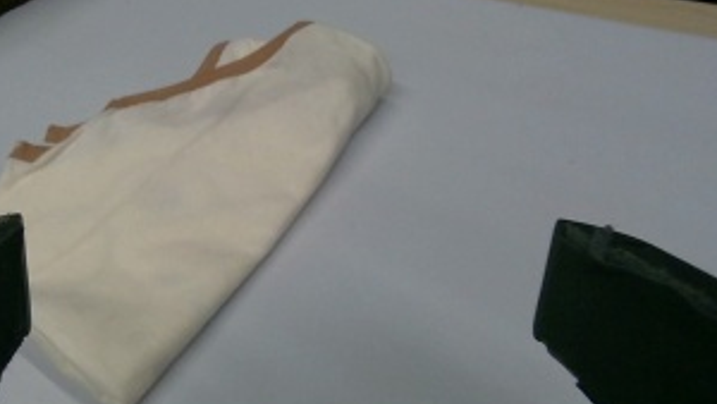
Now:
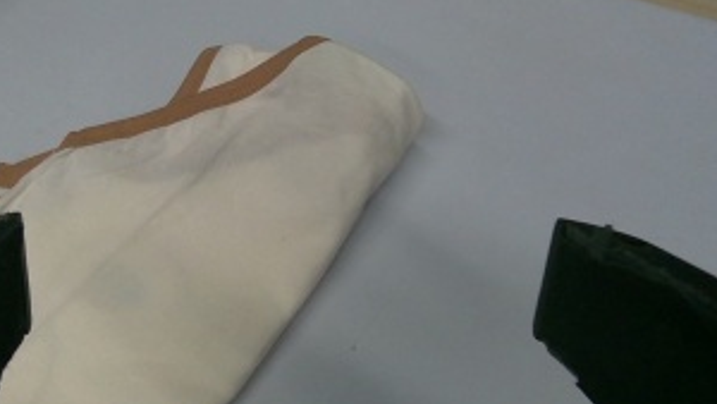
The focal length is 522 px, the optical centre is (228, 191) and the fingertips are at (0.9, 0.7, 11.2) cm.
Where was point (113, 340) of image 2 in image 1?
[159, 229]
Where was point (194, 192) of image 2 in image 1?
[218, 129]
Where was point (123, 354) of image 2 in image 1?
[167, 237]
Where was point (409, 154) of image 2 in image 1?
[381, 105]
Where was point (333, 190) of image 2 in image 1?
[327, 117]
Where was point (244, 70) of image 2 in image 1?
[250, 51]
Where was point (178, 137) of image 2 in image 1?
[201, 97]
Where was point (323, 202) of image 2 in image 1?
[320, 125]
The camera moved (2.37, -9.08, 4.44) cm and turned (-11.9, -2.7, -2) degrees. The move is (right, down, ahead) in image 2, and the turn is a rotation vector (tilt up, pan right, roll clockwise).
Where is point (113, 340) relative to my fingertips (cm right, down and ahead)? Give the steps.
Match in image 1: (159, 229)
Lens distortion: small
Without the rotation = (159, 229) rotated by (11.9, 2.7, 2) degrees = (184, 118)
Shift in y = 118 − 340 = -222 px
Pixels from centre = 118 − 191 = -73 px
Depth = (focal length × move down − pixels from centre × move ahead) ÷ shift = (522 × (-9.08) − (-73) × 4.44) ÷ (-222) = (-4739.76 − (-324.12)) ÷ (-222) = -4415.64 ÷ (-222) = 19.9 cm
Right of the camera = (x − centre x) × depth ÷ focal length = (113 − 228) × 19.9 ÷ 522 = -4.4 cm
Down from the camera = (y − centre y) × depth ÷ focal length = (340 − 191) × 19.9 ÷ 522 = 5.7 cm
Offset = (right, down, depth) − fingertips = (-4.4, 5.7, 19.9) − (0.9, 0.7, 11.2) = (-5.3, 5.0, 8.7) cm
Between the fingers? no
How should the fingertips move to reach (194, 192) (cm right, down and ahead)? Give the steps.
Match in image 1: (218, 129)
Lens distortion: small
Without the rotation = (218, 129) rotated by (11.9, 2.7, 2) degrees = (247, 15)
Shift in y = 15 − 192 = -177 px
Pixels from centre = 15 − 191 = -176 px
Depth = (focal length × move down − pixels from centre × move ahead) ÷ shift = (522 × (-9.08) − (-176) × 4.44) ÷ (-177) = (-4739.76 − (-781.44)) ÷ (-177) = -3958.32 ÷ (-177) = 22.4 cm
Right of the camera = (x − centre x) × depth ÷ focal length = (194 − 228) × 22.4 ÷ 522 = -1.5 cm
Down from the camera = (y − centre y) × depth ÷ focal length = (192 − 191) × 22.4 ÷ 522 = 0.0 cm
Offset = (right, down, depth) − fingertips = (-1.5, 0.0, 22.4) − (0.9, 0.7, 11.2) = (-2.4, -0.7, 11.2) cm
Between the fingers? no
